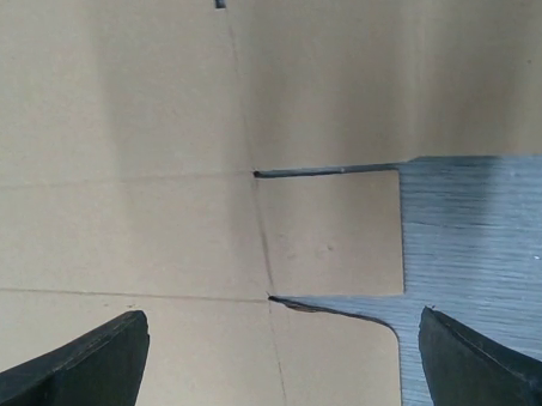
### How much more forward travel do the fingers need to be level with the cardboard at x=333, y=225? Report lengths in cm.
5.2 cm

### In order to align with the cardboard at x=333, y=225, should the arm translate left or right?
right

